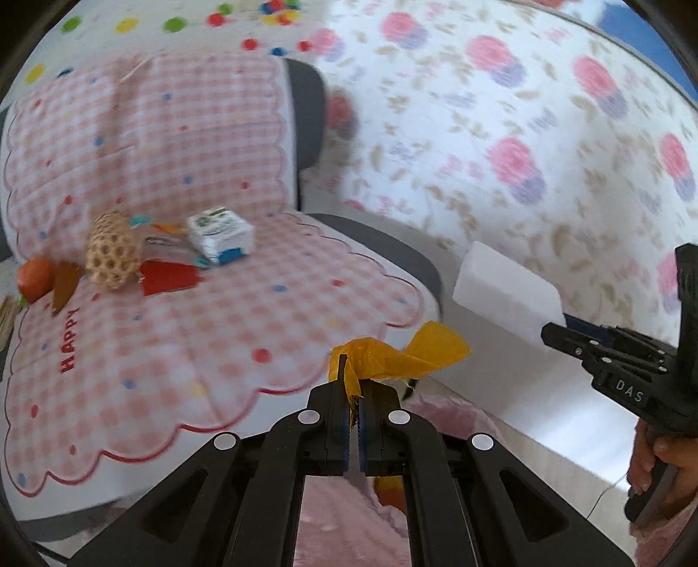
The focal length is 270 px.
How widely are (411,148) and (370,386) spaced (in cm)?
64.2

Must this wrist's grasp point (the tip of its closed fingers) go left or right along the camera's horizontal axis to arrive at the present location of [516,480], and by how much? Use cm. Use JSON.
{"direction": "right", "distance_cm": 4.3}

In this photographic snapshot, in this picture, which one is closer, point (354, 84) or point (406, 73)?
point (406, 73)

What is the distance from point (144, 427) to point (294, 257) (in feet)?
0.96

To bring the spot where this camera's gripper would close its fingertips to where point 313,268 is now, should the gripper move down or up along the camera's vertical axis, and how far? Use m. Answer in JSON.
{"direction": "up", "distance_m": 0.073}

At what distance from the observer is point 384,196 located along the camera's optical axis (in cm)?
68.4

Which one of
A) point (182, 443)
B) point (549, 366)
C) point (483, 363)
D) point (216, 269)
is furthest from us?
point (483, 363)

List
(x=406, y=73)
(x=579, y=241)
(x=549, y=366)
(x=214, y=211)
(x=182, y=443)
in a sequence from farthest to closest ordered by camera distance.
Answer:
(x=549, y=366)
(x=406, y=73)
(x=579, y=241)
(x=214, y=211)
(x=182, y=443)

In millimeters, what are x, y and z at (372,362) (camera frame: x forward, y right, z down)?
(108, 9, 27)

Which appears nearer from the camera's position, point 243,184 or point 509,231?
point 243,184

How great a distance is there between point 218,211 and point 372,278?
256 millimetres

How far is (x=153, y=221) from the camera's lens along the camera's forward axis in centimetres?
35.4

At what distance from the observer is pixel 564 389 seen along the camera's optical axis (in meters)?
0.55

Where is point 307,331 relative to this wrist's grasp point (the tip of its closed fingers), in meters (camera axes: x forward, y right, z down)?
(0.131, -0.043, -0.001)

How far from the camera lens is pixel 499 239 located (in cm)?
54.3

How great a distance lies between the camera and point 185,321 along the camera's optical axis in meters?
0.23

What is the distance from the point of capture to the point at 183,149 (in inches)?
12.89

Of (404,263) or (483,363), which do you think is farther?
(483,363)

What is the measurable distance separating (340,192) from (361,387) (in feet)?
2.46

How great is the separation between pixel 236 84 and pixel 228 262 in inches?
13.26

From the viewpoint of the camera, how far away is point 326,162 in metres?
0.74

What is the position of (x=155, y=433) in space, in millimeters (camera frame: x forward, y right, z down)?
(145, -149, 104)

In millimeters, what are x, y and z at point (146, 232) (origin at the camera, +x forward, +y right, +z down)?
(276, -273, -87)

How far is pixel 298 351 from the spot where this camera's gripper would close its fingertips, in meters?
0.12

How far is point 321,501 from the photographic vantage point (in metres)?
0.15

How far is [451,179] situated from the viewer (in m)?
0.56

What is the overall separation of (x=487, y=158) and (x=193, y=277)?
0.60 metres
